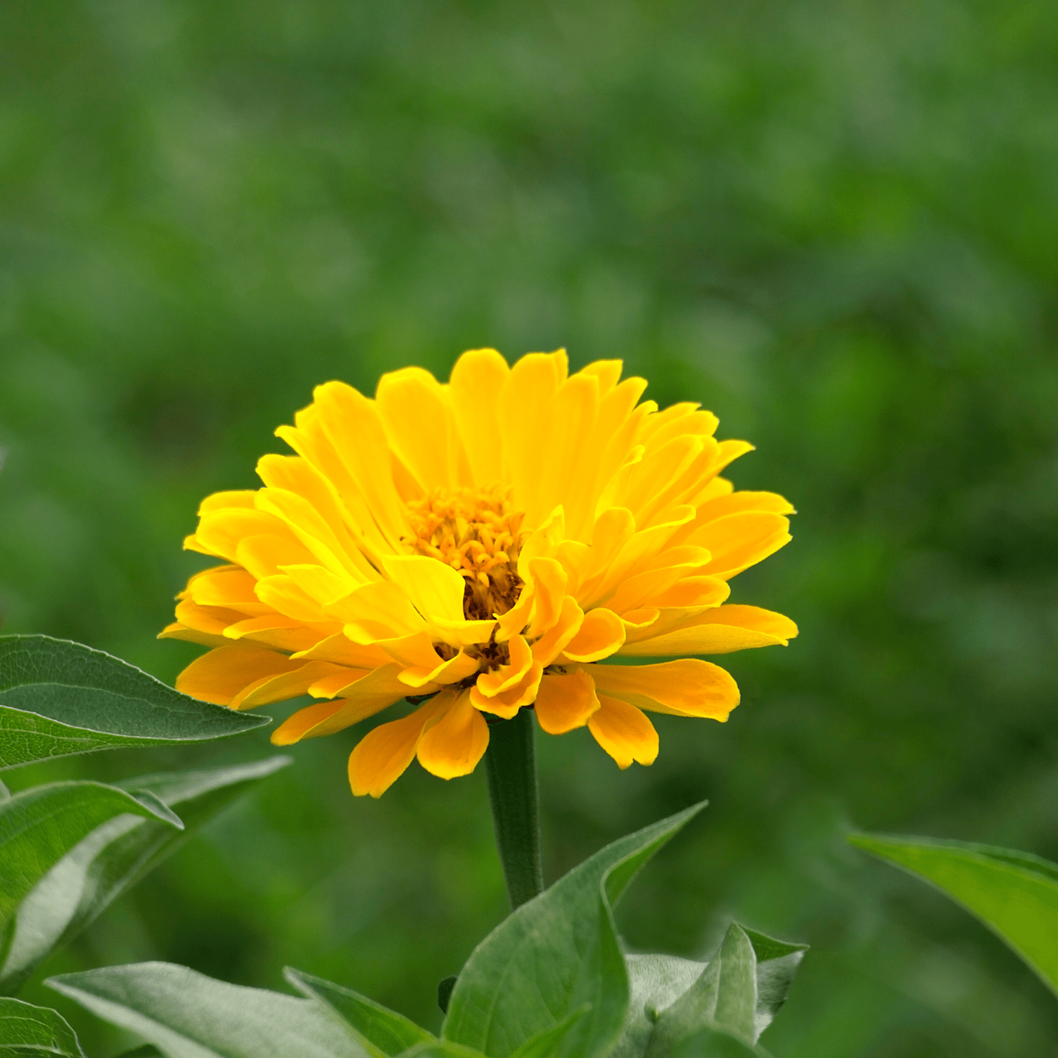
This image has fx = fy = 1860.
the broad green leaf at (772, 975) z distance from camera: 22 cm
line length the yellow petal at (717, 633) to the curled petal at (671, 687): 1 cm
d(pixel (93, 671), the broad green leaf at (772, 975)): 9 cm
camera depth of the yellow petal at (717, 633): 24 cm
